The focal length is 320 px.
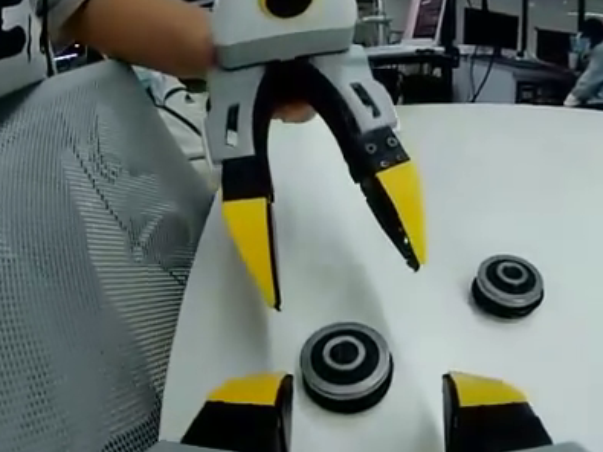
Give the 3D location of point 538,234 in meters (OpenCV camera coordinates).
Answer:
(0.186, 0.007, 0.207)

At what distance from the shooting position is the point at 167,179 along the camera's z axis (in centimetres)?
28.9

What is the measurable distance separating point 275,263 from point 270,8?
12.0 cm

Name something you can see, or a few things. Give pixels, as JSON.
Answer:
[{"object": "grey mesh chair", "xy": [25, 309]}]

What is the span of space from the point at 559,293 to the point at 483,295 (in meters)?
0.06

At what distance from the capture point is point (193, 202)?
315 mm

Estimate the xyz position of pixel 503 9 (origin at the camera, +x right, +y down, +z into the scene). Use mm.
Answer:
(2489, -2893, 2908)

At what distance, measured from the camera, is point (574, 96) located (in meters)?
1.29

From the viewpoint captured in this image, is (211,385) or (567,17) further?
(567,17)

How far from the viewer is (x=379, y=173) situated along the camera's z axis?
141 millimetres

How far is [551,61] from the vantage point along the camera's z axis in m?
2.06

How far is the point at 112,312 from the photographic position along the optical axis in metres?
0.18

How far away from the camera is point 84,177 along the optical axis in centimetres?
20.0

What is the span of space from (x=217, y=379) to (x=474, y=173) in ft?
1.01

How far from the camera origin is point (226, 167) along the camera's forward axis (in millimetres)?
147

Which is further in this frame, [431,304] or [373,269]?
[373,269]

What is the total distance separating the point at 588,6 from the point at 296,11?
3.84 meters

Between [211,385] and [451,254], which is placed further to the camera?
[451,254]
